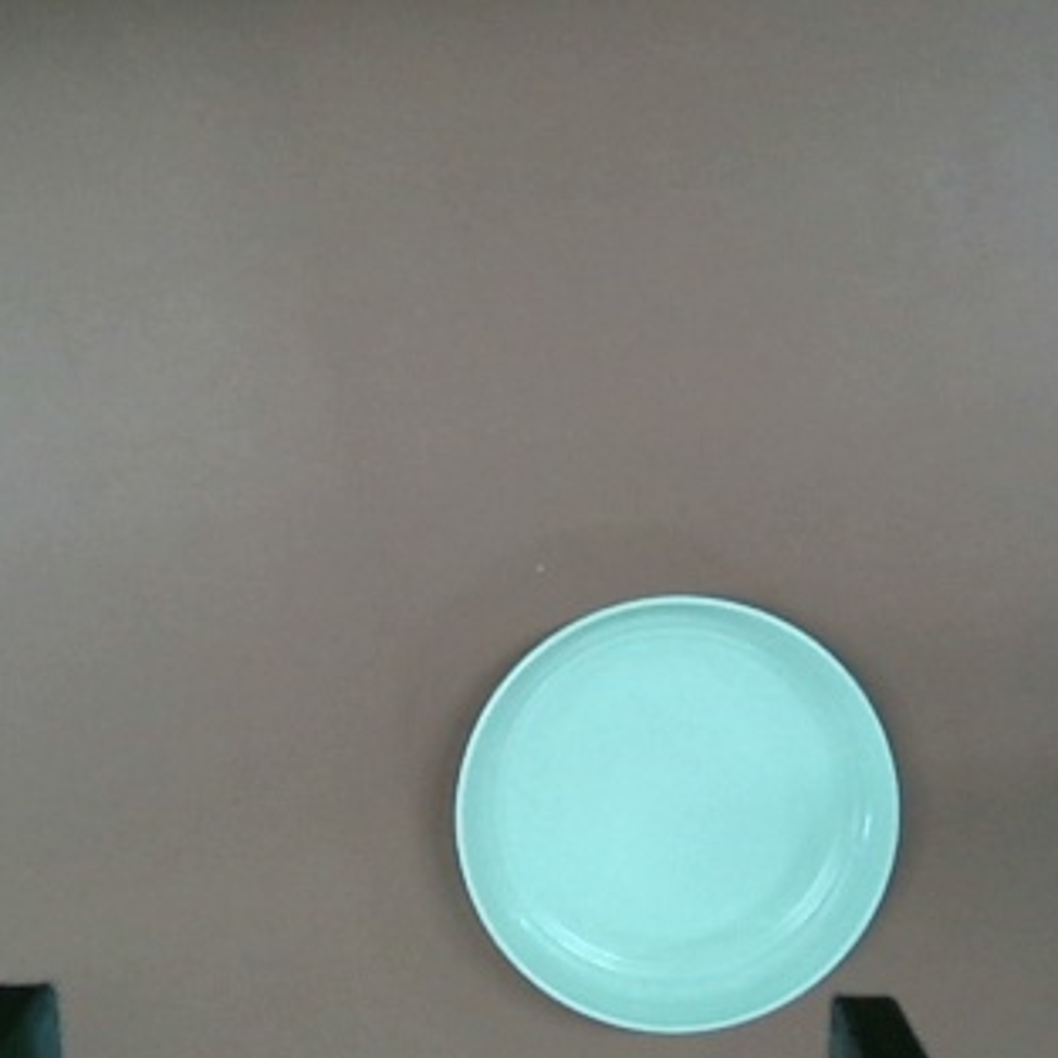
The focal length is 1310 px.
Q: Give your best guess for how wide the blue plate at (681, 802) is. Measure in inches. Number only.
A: 8
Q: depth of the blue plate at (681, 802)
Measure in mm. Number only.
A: 601
